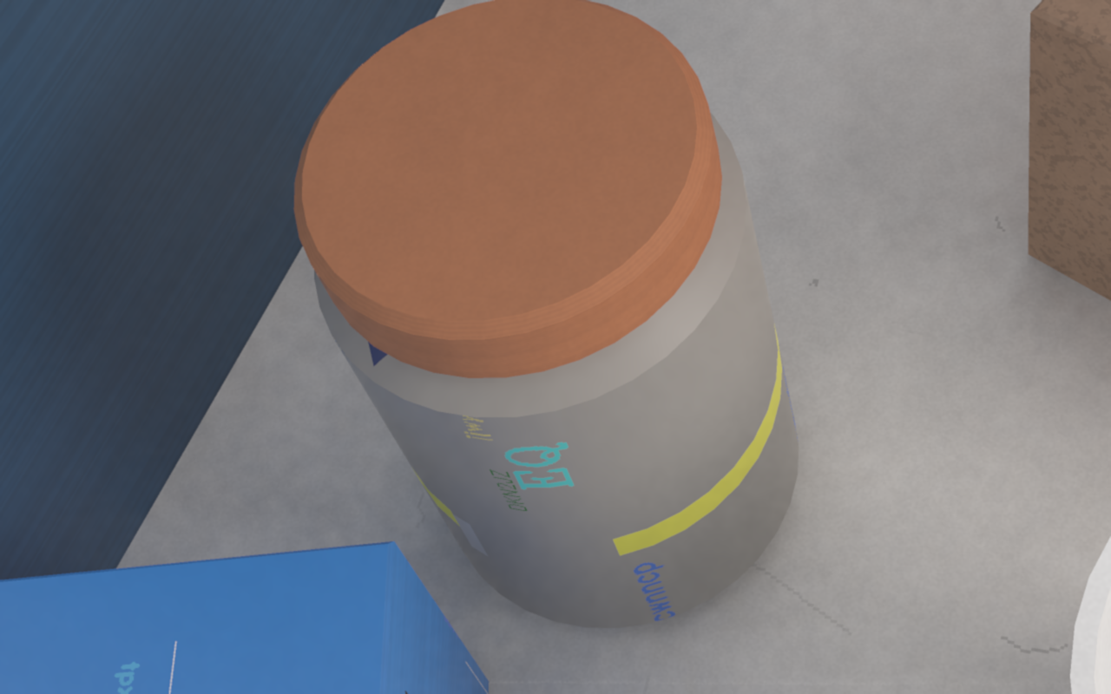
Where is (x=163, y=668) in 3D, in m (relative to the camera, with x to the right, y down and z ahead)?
(-0.064, 0.052, 0.287)

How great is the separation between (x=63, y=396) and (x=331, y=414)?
6.2cm

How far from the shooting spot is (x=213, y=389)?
1.291ft

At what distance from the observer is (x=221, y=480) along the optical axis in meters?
0.383

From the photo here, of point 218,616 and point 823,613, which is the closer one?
point 218,616

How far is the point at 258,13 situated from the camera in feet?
1.227

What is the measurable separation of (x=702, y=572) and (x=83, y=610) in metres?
0.111

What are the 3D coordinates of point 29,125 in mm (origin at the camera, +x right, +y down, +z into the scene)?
(-95, -40, 319)

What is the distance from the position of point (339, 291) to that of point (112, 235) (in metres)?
0.099

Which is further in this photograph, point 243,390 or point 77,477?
point 243,390

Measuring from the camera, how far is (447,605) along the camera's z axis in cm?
35.5

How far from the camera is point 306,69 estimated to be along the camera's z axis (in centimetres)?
39.6

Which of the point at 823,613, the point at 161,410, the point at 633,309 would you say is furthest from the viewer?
the point at 161,410

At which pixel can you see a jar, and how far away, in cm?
(556,304), 25.5 cm

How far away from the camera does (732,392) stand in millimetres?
294

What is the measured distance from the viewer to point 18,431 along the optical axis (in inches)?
13.27

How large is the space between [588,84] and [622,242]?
3.1 cm

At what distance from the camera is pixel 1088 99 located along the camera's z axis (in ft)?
1.027
